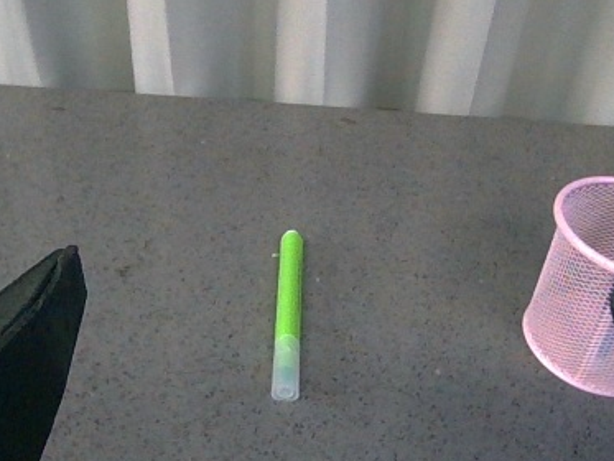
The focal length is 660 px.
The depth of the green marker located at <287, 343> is 15.6 inches.
